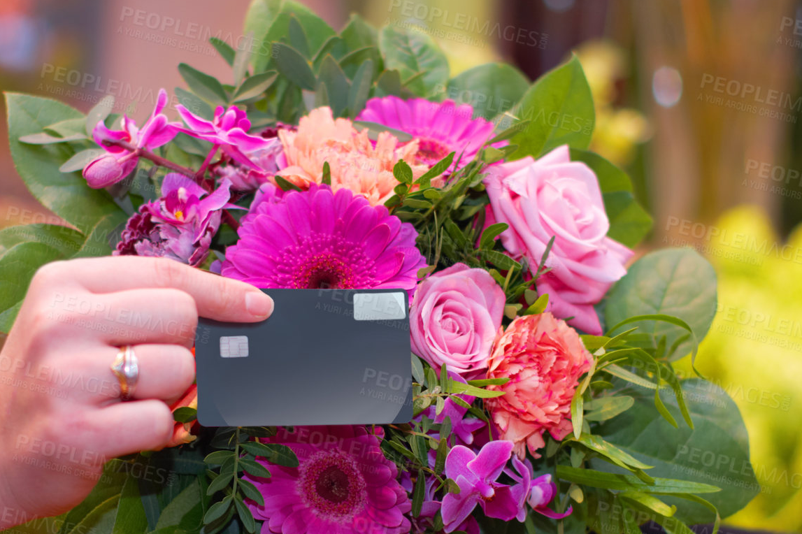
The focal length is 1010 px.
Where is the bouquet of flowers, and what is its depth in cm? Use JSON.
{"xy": [481, 338], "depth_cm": 40.4}
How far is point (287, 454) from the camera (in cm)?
40.5
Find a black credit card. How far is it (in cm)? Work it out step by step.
Position in the image: (308, 361)
Edge pixels: (196, 377), (407, 348)
Apparent size = √((407 − 196)² + (377 − 348)²) = 213 px
True size ≈ 8.2 cm
Distance from the camera = focal length × true size ÷ apparent size = 1010 × 8.2 ÷ 213 = 38.9 cm
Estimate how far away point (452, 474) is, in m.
0.394
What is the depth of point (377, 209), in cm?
39.8
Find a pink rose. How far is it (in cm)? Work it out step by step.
Position in the image: (562, 219)
Edge pixels: (520, 160), (600, 332)
Apparent size = √((600 − 520)² + (332 − 160)²) = 190 px
True size ≈ 8.1 cm
Distance from the camera = focal length × true size ÷ apparent size = 1010 × 8.1 ÷ 190 = 43.1 cm
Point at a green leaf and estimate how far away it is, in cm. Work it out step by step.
Position in the image: (690, 447)
Edge pixels: (621, 392), (758, 489)
Apparent size = √((758 − 621)² + (489 − 392)²) = 168 px
True size ≈ 7.6 cm
Distance from the camera = focal length × true size ÷ apparent size = 1010 × 7.6 ÷ 168 = 45.7 cm
